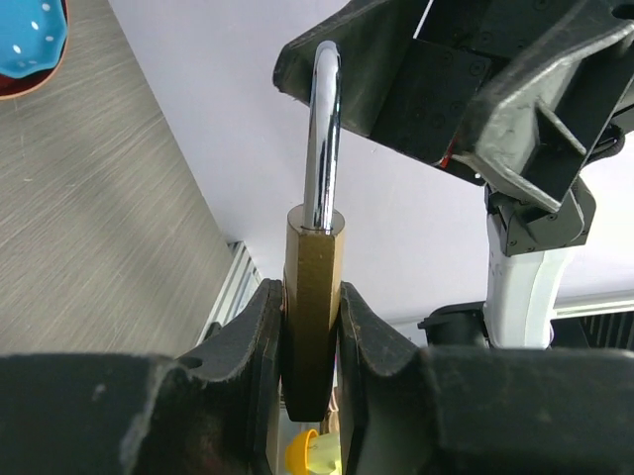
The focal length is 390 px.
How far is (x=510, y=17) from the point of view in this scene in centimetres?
15.8

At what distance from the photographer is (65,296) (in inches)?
15.26

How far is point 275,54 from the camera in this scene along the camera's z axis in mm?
589

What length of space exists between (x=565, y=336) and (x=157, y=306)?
0.865 meters

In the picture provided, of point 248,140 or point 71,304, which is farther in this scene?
point 248,140

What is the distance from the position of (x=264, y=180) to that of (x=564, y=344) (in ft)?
2.487

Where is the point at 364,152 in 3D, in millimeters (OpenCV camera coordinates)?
(80, -151, 675)

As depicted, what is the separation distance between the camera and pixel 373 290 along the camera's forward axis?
86.0cm

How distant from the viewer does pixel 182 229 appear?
61.2 cm

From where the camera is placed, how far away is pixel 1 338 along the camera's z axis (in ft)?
1.056

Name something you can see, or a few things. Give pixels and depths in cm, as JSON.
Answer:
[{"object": "silver shackle", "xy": [323, 139], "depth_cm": 10.3}]

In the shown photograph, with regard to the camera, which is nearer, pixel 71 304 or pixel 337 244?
pixel 337 244

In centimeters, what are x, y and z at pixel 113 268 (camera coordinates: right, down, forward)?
(-24.2, 3.4, 45.7)

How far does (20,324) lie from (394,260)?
2.063 ft

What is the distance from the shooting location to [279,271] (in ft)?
2.855

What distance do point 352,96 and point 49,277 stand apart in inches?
14.08

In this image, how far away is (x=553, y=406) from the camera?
0.103ft

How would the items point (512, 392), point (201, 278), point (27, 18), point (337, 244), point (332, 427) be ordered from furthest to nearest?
point (332, 427)
point (201, 278)
point (27, 18)
point (337, 244)
point (512, 392)
